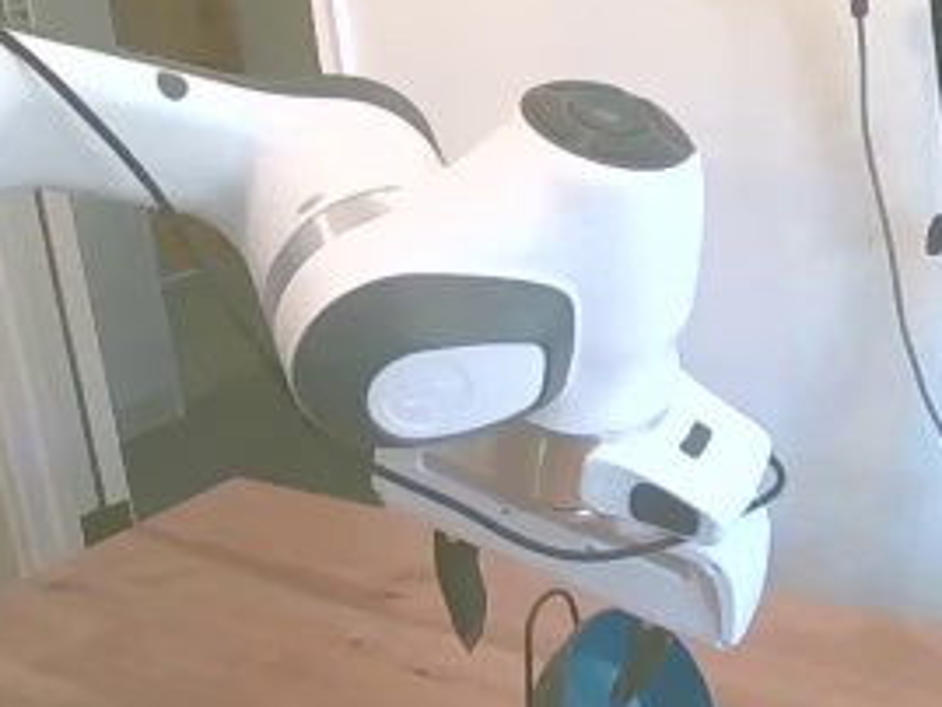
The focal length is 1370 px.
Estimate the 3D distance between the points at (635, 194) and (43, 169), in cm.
23.0
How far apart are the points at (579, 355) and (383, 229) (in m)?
0.096
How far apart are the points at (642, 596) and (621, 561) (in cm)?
2.1
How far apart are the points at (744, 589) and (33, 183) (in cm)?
34.7
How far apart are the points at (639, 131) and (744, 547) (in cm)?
19.8
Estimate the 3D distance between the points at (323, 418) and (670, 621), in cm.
21.8
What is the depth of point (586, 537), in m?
0.641
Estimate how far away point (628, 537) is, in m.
0.630
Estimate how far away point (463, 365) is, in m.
0.511
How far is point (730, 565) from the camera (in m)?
0.595
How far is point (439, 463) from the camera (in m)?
0.669
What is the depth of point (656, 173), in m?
0.510
